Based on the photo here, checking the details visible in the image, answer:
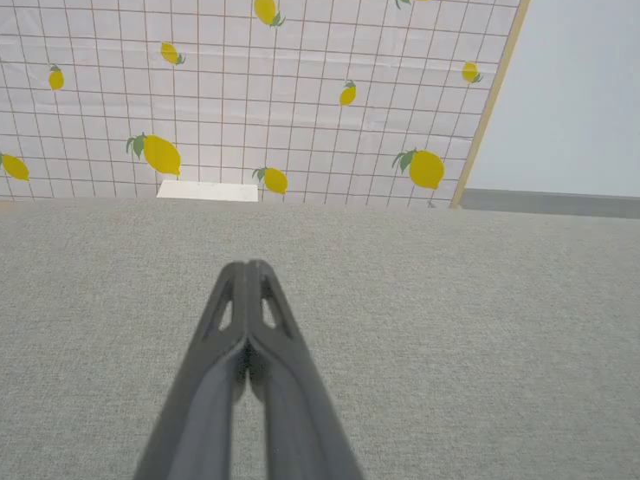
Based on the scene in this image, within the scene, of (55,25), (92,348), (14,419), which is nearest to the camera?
(14,419)

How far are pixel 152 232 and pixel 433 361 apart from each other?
24.3cm

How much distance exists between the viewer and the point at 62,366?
0.23 metres

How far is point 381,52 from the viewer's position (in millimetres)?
828

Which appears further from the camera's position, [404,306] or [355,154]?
[355,154]

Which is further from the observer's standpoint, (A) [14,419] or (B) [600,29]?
(B) [600,29]

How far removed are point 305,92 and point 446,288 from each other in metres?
0.60

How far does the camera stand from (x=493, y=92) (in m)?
0.90

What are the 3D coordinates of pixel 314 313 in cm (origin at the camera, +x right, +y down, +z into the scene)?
(-0.4, 5.0, 30.0)

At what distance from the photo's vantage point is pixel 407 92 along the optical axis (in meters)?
0.88

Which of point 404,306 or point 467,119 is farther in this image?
point 467,119

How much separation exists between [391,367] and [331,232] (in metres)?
0.16

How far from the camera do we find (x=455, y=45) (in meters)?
0.84

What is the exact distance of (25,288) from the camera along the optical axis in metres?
0.28

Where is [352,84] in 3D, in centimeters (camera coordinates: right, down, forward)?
(5.8, -29.9, 85.0)

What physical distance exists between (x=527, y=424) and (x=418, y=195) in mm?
784

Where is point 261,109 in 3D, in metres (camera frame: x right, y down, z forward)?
(-0.117, -0.260, 0.845)

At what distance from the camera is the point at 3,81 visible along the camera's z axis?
2.365 ft

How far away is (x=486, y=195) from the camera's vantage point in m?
1.24

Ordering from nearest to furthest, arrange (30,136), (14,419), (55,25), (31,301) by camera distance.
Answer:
(14,419)
(31,301)
(55,25)
(30,136)

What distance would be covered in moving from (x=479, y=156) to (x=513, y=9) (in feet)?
1.30

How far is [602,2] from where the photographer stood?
1.02 meters

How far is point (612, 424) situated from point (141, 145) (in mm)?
837
